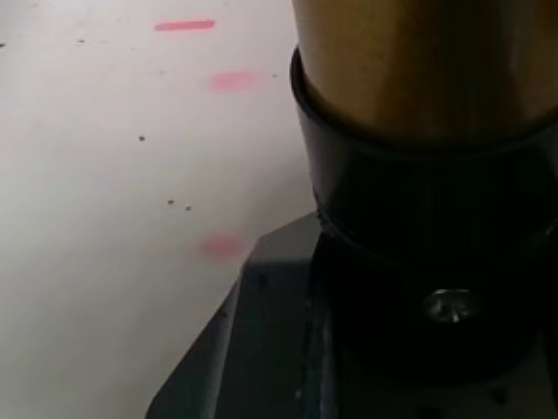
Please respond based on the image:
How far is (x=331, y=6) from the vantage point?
0.199 ft

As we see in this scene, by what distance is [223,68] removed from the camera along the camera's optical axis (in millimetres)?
135

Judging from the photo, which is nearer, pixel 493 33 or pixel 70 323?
pixel 493 33

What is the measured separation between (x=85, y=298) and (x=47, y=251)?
0.01 metres

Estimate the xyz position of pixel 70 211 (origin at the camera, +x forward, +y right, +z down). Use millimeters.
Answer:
(116, -30, 0)

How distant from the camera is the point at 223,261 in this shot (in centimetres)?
10.7

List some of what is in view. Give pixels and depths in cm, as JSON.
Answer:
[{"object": "black bottom cap", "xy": [450, 246], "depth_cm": 7.0}]

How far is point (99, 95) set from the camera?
0.438 ft

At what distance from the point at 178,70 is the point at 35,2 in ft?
0.13

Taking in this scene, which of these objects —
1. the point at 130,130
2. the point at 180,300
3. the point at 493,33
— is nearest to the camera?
the point at 493,33

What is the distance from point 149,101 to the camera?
13.1 cm

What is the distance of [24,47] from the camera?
14.5 cm

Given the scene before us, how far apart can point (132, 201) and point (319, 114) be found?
5.4 centimetres

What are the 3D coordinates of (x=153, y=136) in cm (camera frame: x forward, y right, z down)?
(12.5, -2.0, -1.2)

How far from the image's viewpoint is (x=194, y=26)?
14.4 cm

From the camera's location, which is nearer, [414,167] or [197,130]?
[414,167]

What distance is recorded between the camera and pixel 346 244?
77 millimetres

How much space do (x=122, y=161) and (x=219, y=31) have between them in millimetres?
35
